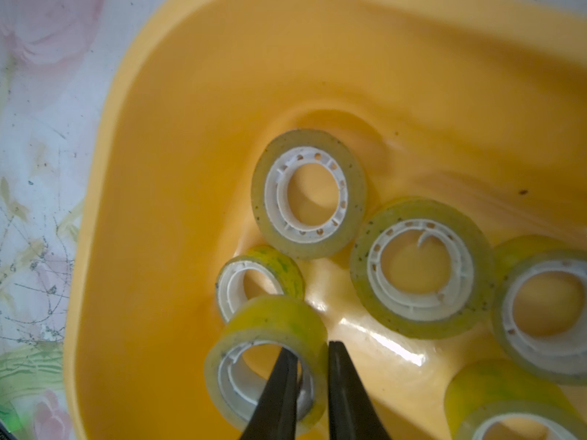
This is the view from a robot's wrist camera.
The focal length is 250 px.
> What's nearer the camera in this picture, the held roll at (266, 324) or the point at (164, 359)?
When the held roll at (266, 324) and the point at (164, 359) are compared by distance to the camera, the closer is the held roll at (266, 324).
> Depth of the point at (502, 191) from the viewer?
From where the picture was taken, the point at (502, 191) is about 87 mm away.
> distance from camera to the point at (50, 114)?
In this image, the depth of the point at (50, 114) is roughly 174 mm.
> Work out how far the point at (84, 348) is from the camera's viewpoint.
Measured from the camera, the point at (84, 348) is 96 mm away.
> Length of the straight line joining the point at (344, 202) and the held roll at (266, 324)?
Straight-line distance, the point at (344, 202) to the held roll at (266, 324): 50 mm.
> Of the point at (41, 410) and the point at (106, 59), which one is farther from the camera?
Of the point at (106, 59) and the point at (41, 410), the more distant from the viewpoint is the point at (41, 410).
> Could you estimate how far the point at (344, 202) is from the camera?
The point at (344, 202) has a depth from the camera of 96 mm.
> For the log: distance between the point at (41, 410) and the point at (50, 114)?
The vector from the point at (41, 410) to the point at (50, 114) has a length of 239 mm.
